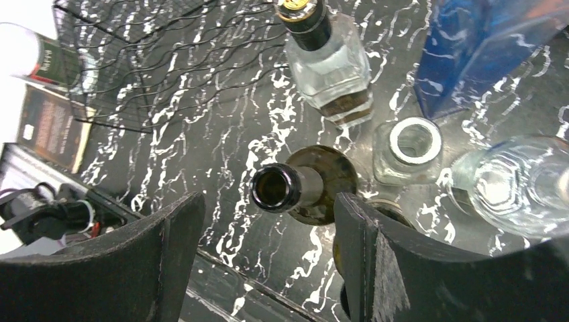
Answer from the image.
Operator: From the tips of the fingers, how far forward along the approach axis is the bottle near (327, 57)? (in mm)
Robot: 127 millimetres
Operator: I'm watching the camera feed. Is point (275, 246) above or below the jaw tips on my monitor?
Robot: below
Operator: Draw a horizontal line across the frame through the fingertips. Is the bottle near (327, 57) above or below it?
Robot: above
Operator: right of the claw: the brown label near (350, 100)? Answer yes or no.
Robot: yes
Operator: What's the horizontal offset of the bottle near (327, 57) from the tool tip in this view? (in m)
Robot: 0.042 metres right
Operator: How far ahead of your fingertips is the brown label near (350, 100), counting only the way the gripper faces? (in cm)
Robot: 15.8 centimetres
